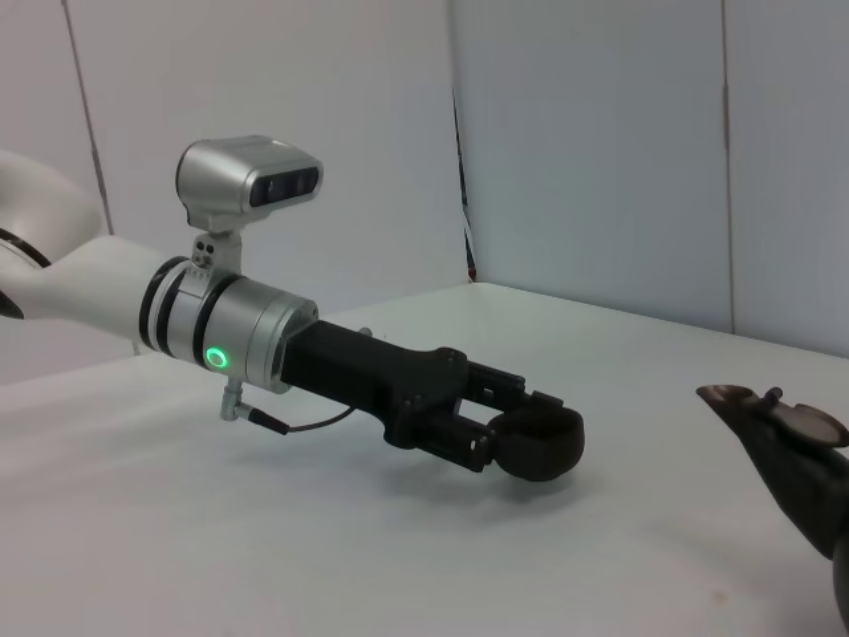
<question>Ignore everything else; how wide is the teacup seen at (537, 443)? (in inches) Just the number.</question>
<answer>2.1</answer>
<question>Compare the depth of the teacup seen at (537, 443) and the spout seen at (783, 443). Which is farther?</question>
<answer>teacup</answer>
